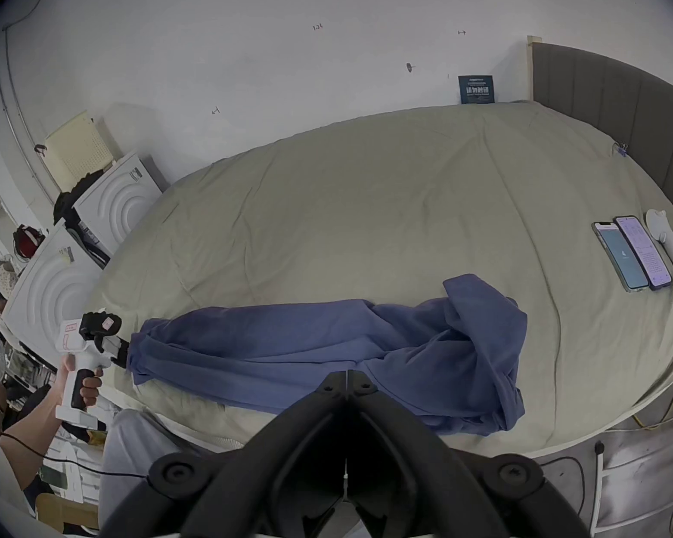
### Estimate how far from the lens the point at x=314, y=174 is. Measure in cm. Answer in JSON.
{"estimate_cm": 61.3}

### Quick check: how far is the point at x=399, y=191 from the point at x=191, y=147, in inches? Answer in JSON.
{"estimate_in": 53.3}

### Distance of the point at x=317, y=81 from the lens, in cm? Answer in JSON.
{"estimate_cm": 90.3}

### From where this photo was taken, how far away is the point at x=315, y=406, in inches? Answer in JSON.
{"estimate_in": 3.0}

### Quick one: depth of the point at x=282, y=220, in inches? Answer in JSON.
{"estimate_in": 20.0}

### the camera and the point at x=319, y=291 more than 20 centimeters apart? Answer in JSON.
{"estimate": true}

